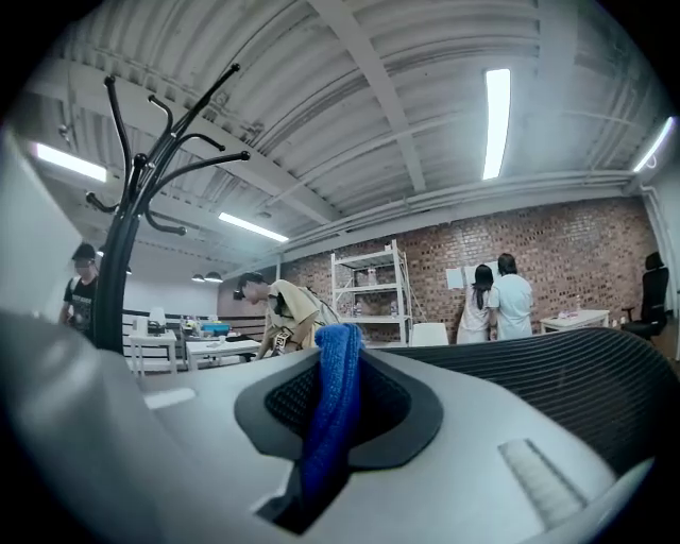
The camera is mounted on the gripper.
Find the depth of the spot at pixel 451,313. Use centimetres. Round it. ~201 cm
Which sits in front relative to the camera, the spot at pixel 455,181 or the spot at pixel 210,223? The spot at pixel 455,181
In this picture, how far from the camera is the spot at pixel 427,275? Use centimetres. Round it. ~230 cm
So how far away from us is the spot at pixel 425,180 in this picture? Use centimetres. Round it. ~210 cm
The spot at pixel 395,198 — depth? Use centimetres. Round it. ~262 cm
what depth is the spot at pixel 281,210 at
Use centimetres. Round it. ~281 cm
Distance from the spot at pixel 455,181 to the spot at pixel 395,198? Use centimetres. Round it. ~102 cm
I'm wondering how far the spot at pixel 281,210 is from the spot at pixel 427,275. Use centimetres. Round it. ~279 cm
